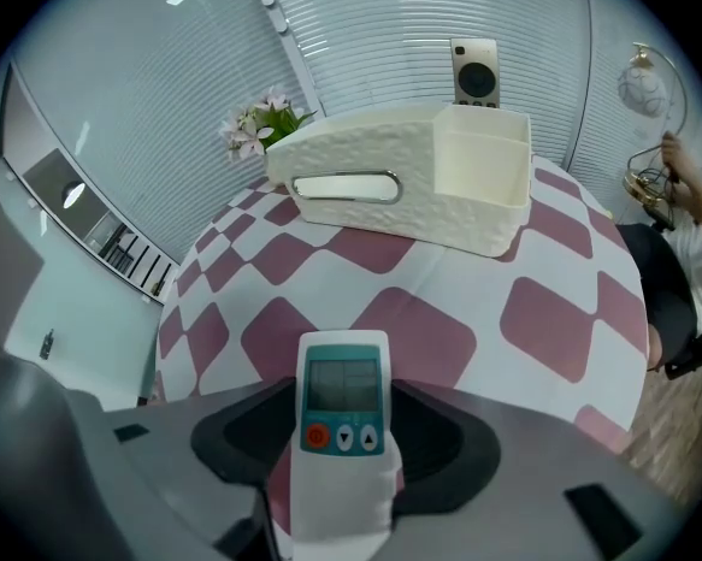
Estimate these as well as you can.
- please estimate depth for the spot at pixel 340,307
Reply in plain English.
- The camera sees the spot at pixel 340,307 at a depth of 15.0 cm.
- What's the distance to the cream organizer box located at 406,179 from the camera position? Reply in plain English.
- The distance between the lens and the cream organizer box located at 406,179 is 12.5 cm.
